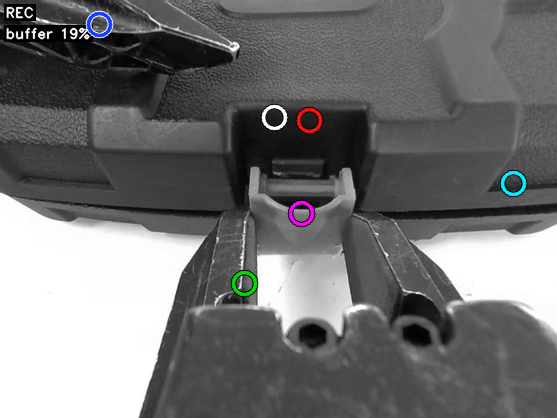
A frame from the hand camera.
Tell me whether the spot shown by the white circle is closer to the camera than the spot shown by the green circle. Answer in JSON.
{"estimate": false}
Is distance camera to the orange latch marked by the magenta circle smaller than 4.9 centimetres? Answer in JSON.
{"estimate": false}
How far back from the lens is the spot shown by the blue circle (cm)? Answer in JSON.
{"estimate_cm": 8.0}
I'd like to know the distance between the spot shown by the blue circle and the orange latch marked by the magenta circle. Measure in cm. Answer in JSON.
{"estimate_cm": 6.7}
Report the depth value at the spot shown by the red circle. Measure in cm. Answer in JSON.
{"estimate_cm": 9.0}
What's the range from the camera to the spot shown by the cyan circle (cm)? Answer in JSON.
{"estimate_cm": 9.7}
